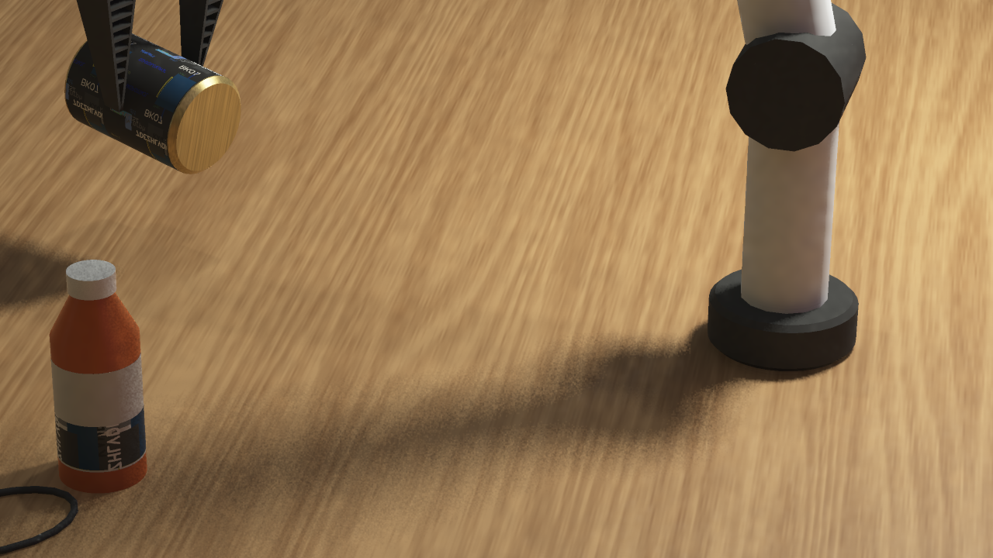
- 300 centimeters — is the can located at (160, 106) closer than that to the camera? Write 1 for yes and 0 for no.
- 1
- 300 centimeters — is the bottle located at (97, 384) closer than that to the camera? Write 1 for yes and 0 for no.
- 1
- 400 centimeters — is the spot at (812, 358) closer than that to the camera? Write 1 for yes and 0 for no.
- 1
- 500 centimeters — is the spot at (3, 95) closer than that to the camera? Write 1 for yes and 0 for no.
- 1
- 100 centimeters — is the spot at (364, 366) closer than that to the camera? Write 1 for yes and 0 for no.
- 0
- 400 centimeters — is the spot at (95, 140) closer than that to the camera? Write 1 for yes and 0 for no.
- 1
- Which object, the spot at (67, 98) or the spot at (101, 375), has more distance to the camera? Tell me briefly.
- I think the spot at (67, 98).
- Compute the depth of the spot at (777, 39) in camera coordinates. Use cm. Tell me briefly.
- Its depth is about 179 centimeters.
